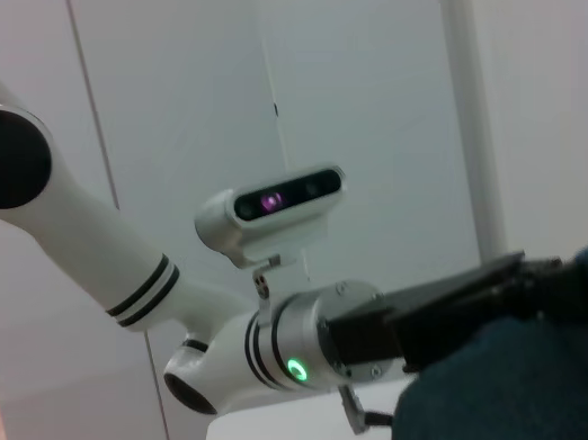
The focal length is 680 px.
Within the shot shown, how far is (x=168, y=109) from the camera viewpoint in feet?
4.43

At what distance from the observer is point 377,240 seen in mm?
1369

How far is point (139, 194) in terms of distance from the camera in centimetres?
136.5

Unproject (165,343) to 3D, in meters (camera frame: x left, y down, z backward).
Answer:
(0.261, 0.251, -1.377)

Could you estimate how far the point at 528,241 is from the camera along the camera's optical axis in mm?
1228

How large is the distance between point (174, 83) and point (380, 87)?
1.313 ft

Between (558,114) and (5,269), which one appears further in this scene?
(5,269)

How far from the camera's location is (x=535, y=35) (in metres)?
1.05

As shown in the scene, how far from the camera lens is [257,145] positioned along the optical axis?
1.37 m

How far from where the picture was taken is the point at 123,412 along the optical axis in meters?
1.39

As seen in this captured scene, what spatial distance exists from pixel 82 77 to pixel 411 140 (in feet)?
2.11

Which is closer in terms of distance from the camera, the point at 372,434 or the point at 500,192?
the point at 372,434

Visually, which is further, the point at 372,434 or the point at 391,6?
the point at 391,6

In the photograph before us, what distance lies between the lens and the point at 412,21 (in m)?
1.29

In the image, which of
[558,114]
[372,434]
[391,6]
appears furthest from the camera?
[391,6]

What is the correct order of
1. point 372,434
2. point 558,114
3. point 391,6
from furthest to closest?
1. point 391,6
2. point 558,114
3. point 372,434

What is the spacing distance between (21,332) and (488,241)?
94.8cm

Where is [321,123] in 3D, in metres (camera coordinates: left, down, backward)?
(-0.054, -0.191, -1.347)

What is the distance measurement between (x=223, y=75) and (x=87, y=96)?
26.4 cm

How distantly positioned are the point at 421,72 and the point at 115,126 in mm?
600

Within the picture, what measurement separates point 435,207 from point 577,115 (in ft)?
1.36

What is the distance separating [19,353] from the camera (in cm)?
137.0

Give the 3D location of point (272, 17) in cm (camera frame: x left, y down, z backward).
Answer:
(4.2, -38.7, -132.2)
